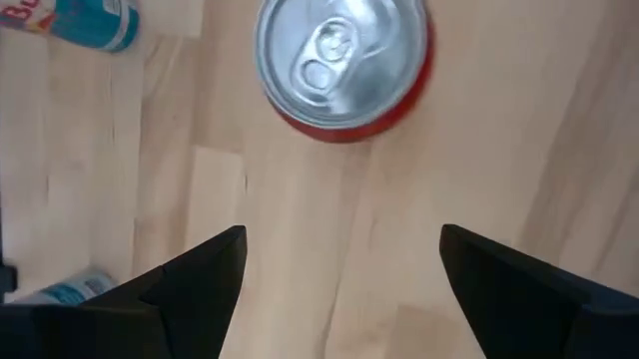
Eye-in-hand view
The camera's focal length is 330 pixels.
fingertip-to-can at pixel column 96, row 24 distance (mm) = 221
